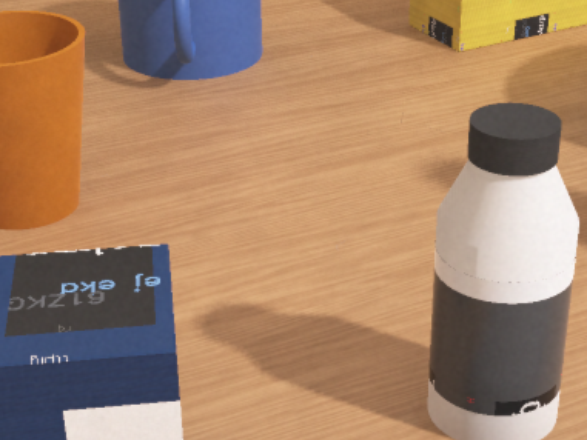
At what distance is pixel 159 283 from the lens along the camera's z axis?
1.284 ft

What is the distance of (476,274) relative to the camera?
0.411m

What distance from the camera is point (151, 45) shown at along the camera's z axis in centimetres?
75.1

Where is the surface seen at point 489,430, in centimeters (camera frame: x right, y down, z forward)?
(7.0, 7.5, 43.8)

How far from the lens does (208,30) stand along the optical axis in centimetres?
74.3

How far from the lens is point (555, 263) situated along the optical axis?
1.344 ft

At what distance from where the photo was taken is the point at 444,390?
1.451 feet

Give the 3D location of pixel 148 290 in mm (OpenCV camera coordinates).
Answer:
(-46, 22, 388)

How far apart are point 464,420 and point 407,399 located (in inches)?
1.33

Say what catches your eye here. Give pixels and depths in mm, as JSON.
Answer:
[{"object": "bottle", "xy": [503, 282], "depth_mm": 409}, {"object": "cup", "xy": [11, 111], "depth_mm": 554}]

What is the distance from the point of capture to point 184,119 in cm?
70.4

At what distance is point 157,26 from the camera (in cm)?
74.3
